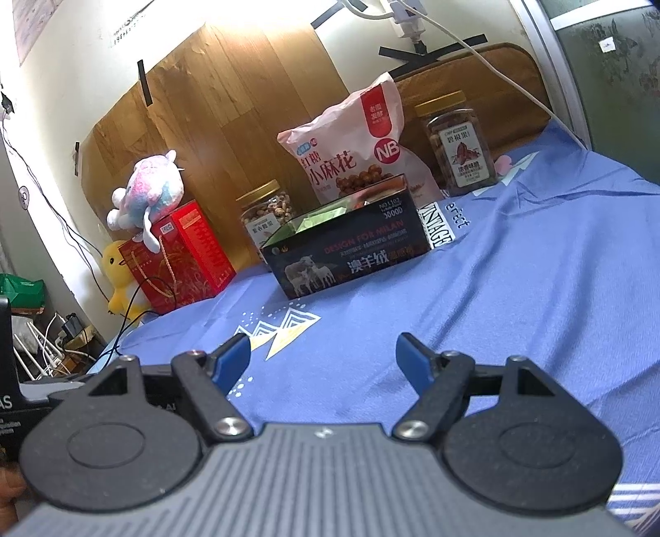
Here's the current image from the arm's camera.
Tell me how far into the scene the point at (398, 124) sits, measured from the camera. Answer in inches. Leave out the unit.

18.0

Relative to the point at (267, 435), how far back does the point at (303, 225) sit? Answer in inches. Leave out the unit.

15.9

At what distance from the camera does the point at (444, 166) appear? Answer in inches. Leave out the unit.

17.8

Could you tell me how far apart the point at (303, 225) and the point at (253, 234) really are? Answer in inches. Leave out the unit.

5.5

